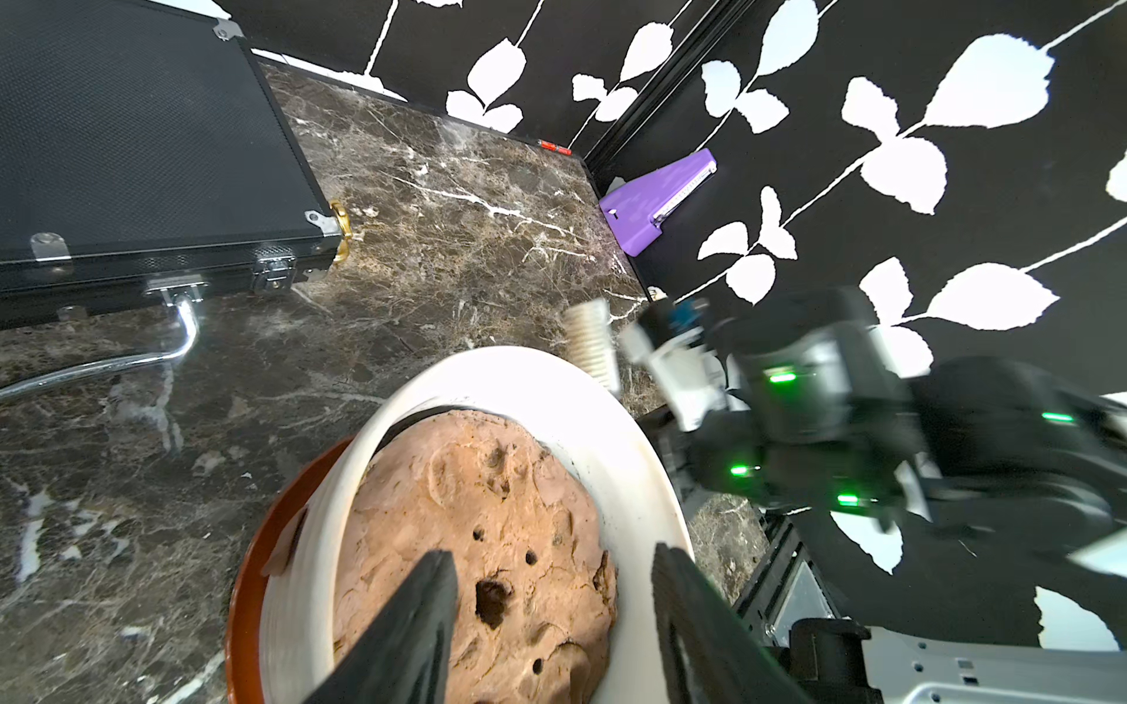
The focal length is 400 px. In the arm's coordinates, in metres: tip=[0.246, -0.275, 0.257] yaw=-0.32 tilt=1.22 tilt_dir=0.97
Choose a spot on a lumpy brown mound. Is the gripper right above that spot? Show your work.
Lumpy brown mound: at (464, 487)
Where the gripper would land: (317, 624)
Gap right in the image ≈ 0.028 m
Gap up in the image ≈ 0.055 m
Image right, in the arm's axes = (cos(yaw), sin(yaw)) = (cos(-0.32), sin(-0.32)) = (0.949, -0.315)
Image up, in the arm's axes = (-sin(yaw), cos(yaw)) = (0.315, 0.949)
Move = gap right × image right + gap up × image up = 0.028 × (0.949, -0.315) + 0.055 × (0.315, 0.949) = (0.044, 0.043) m
Target = tip + move = (0.246, -0.275) + (0.044, 0.043) = (0.290, -0.232) m
Distance to move = √(0.044² + 0.043²) = 0.062 m
Lined up (within 0.02 m)? 0.062 ≥ 0.02, so no
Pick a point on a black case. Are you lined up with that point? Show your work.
Black case: at (158, 182)
Where the gripper would land: (317, 624)
Gap right in the image ≈ -0.175 m
Gap up in the image ≈ 0.205 m
Image right, in the arm's axes = (cos(yaw), sin(yaw)) = (cos(-0.32), sin(-0.32)) = (0.949, -0.315)
Image up, in the arm's axes = (-sin(yaw), cos(yaw)) = (0.315, 0.949)
Move = gap right × image right + gap up × image up = -0.175 × (0.949, -0.315) + 0.205 × (0.315, 0.949) = (-0.101, 0.250) m
Target = tip + move = (0.246, -0.275) + (-0.101, 0.250) = (0.145, -0.025) m
Distance to move = √((-0.101)² + 0.250²) = 0.270 m
Lined up (within 0.02 m)? 0.270 ≥ 0.02, so no
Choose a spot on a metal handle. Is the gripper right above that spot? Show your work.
Metal handle: at (127, 362)
Where the gripper would land: (317, 624)
Gap right in the image ≈ -0.151 m
Gap up in the image ≈ 0.119 m
Image right, in the arm's axes = (cos(yaw), sin(yaw)) = (cos(-0.32), sin(-0.32)) = (0.949, -0.315)
Image up, in the arm's axes = (-sin(yaw), cos(yaw)) = (0.315, 0.949)
Move = gap right × image right + gap up × image up = -0.151 × (0.949, -0.315) + 0.119 × (0.315, 0.949) = (-0.106, 0.160) m
Target = tip + move = (0.246, -0.275) + (-0.106, 0.160) = (0.140, -0.115) m
Distance to move = √((-0.106)² + 0.160²) = 0.192 m
Lined up (within 0.02 m)? 0.192 ≥ 0.02, so no
